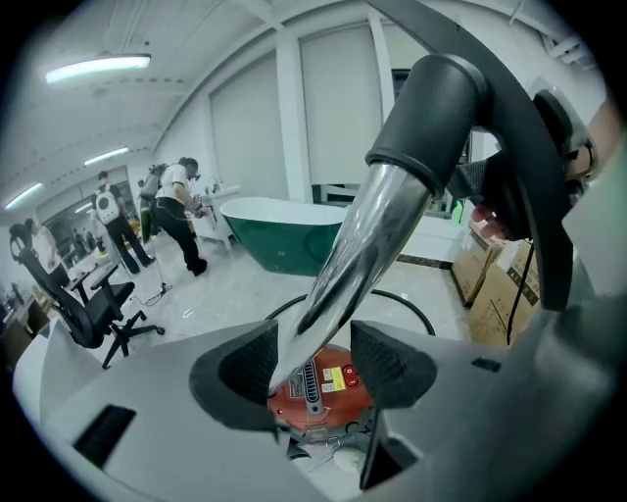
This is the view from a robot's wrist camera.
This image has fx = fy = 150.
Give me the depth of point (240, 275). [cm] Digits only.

138.5

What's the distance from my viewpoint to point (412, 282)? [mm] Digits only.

1131

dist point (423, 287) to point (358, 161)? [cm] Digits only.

133.5

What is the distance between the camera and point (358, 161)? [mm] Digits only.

1342

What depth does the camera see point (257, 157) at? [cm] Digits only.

172.8

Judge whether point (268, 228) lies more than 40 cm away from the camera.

Yep

